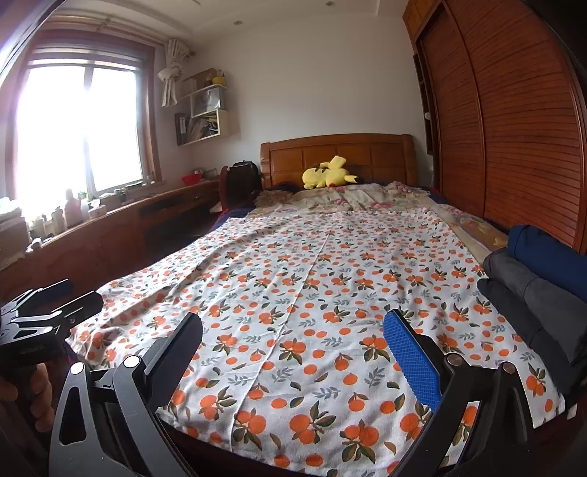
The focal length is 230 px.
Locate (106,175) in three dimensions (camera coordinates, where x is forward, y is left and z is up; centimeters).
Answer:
(136.2, 161.1, 63.4)

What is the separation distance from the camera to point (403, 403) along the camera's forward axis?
0.727ft

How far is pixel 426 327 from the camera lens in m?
0.355

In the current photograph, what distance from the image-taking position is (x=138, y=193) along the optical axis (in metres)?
1.600

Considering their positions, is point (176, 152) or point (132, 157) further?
point (176, 152)

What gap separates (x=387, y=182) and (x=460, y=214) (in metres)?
1.004

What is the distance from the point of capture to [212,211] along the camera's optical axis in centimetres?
187.0

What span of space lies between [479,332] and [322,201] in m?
1.449

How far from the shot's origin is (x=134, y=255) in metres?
1.189

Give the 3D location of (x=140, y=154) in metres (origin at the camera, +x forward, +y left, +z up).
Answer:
(1.676, 1.497, 0.928)

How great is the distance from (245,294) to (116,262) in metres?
1.055

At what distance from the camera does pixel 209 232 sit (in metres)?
1.304

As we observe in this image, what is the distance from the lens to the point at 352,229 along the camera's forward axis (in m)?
0.974

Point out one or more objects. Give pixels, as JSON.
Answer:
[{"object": "clothes", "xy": [539, 279]}, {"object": "window", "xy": [77, 128]}, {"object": "wardrobe", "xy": [514, 121]}]

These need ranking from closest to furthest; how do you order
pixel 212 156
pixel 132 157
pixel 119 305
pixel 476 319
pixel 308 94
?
pixel 476 319, pixel 119 305, pixel 132 157, pixel 308 94, pixel 212 156

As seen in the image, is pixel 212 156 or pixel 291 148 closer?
pixel 291 148

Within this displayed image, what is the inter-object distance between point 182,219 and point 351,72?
2.117 meters

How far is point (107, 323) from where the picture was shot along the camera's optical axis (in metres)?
0.396
